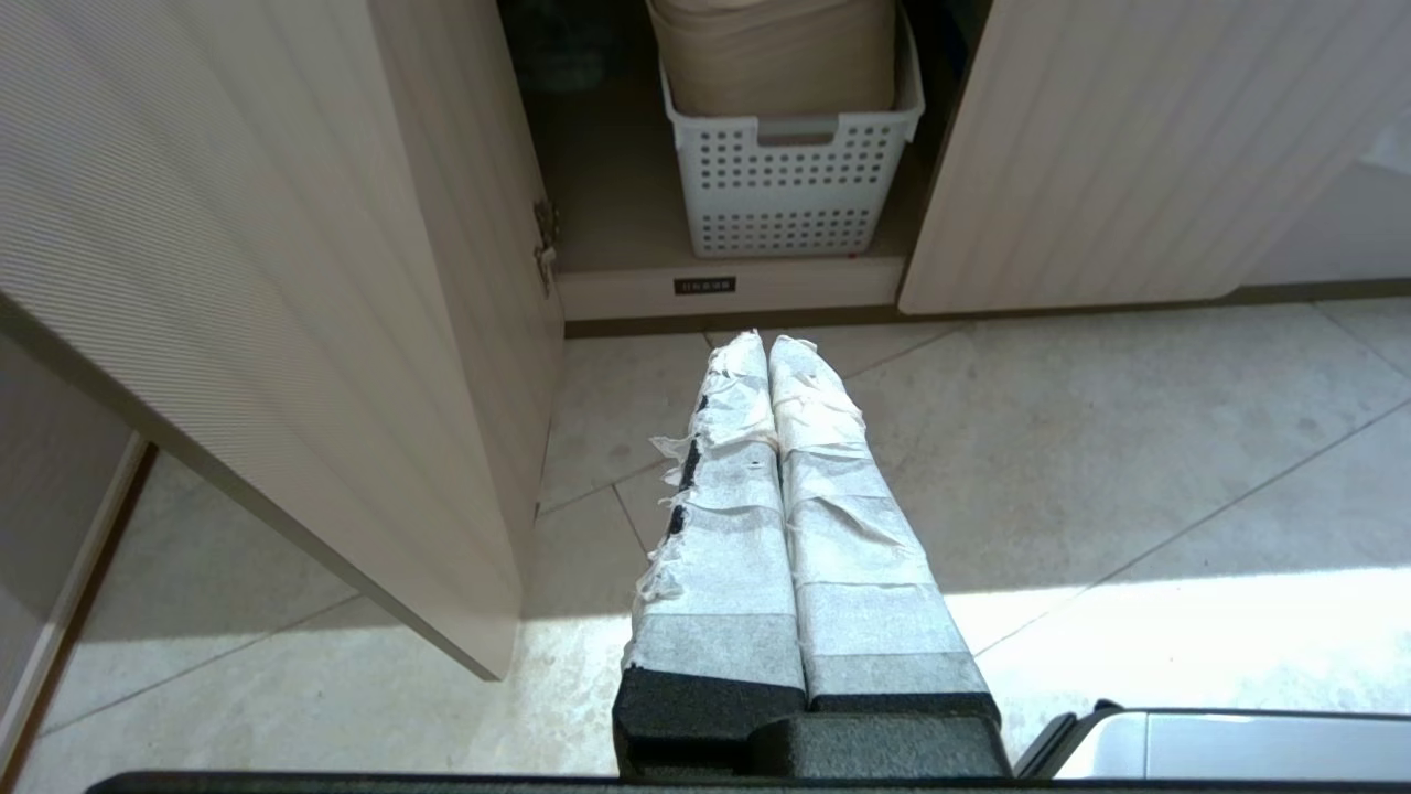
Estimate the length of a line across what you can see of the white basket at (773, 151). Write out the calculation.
Actual size: about 24.7 cm
Edges: (680, 170), (916, 124)
Size in pixels = sqrt((916 - 680)^2 + (170 - 124)^2) = 240 px
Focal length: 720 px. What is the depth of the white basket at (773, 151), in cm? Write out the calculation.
Depth = focal length * actual size / size in pixels = 720 * 24.7 / 240 = 74.1 cm
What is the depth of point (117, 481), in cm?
78.3
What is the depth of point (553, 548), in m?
0.774
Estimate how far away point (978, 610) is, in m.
0.726
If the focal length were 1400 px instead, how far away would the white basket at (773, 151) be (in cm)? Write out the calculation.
Depth = focal length * actual size / size in pixels = 1400 * 24.7 / 240 = 144.1 cm
